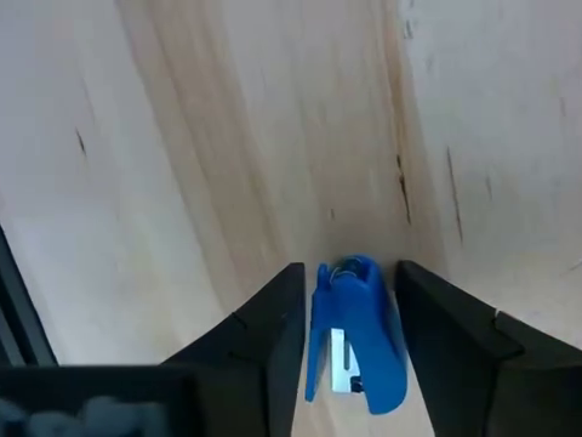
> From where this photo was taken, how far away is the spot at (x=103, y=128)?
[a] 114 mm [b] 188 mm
[a] 114 mm
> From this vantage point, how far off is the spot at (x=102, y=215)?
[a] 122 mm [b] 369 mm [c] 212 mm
[a] 122 mm
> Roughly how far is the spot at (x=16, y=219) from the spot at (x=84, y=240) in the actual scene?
24 mm
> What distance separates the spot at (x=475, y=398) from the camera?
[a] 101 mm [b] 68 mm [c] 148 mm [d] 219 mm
[b] 68 mm
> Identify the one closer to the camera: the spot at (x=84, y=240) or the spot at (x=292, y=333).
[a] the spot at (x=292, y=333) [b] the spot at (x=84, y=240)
[a] the spot at (x=292, y=333)
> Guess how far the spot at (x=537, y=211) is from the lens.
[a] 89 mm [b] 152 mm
[a] 89 mm
